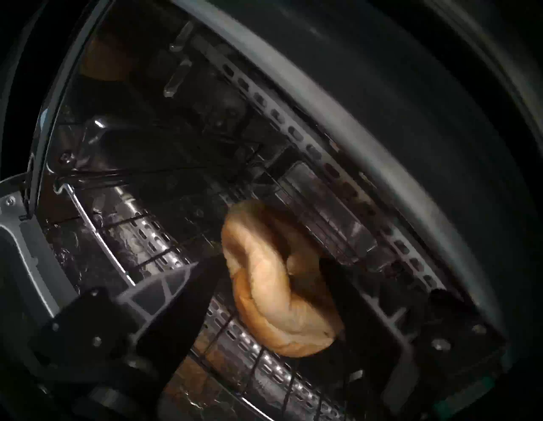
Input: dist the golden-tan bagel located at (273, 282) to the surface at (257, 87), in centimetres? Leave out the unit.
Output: 10.3
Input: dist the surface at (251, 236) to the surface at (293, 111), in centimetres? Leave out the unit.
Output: 7.0
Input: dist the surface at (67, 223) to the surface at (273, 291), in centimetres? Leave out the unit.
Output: 15.8
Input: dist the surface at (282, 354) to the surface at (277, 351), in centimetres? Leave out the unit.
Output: 0.4
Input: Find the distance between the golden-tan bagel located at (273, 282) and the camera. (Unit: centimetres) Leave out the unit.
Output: 9.5
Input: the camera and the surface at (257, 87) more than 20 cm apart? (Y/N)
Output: N.
